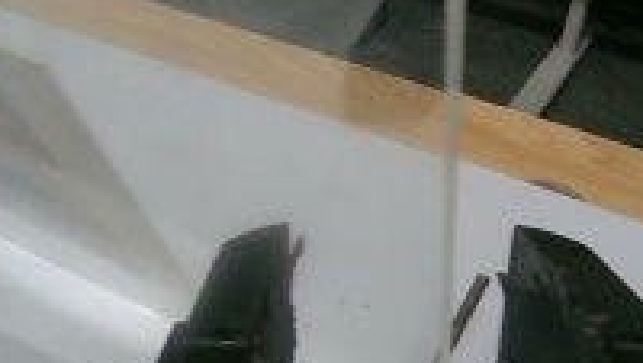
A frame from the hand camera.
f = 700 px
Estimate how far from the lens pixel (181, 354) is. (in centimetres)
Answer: 8 centimetres.
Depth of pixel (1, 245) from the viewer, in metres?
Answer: Its depth is about 0.33 metres.
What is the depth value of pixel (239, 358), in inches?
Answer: The depth is 3 inches.
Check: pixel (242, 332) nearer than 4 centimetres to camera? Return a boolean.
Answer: False
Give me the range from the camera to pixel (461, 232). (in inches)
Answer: Around 13 inches.
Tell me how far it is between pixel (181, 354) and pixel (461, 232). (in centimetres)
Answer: About 28 centimetres, straight-line.
